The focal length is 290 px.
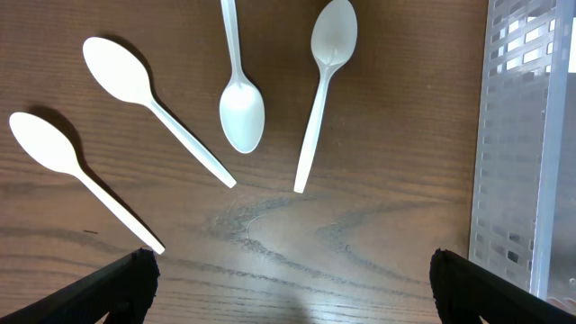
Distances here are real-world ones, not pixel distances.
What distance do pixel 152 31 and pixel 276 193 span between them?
177 mm

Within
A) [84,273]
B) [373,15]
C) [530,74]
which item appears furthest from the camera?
[84,273]

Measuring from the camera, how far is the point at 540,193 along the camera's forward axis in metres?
0.169

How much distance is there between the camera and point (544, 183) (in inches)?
6.63

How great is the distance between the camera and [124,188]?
0.260 m

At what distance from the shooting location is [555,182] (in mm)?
167

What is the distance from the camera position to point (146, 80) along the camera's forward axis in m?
0.249

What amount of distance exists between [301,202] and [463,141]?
149 mm

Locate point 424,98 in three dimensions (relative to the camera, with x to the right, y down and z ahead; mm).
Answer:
(114, -54, 249)

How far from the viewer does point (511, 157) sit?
20.1 centimetres

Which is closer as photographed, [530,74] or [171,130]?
[530,74]

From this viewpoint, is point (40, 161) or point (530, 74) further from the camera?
point (40, 161)

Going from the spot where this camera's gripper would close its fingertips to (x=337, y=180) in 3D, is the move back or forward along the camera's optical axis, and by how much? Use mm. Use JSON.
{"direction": "forward", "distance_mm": 159}

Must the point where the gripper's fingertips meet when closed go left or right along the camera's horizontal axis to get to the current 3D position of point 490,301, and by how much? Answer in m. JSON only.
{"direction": "right", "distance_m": 0.048}

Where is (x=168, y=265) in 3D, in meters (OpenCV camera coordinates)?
(-0.110, 0.093, 0.263)

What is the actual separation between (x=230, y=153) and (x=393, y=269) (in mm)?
177

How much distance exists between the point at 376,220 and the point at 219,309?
163mm

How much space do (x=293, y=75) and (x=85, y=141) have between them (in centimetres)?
19.4

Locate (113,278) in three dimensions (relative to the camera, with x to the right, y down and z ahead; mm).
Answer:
(-45, 30, 74)

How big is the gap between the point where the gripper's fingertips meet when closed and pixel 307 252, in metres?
0.171

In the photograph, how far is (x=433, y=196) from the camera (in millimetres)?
254

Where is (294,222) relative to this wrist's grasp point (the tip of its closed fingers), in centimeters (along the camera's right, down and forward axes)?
(0.5, 2.0, 16.3)

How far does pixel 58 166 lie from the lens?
0.833ft

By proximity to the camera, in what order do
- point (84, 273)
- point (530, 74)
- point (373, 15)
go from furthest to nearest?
point (84, 273) → point (373, 15) → point (530, 74)

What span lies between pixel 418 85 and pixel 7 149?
1.208ft

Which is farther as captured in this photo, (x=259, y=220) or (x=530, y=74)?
(x=259, y=220)

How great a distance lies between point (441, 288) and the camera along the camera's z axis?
0.089m
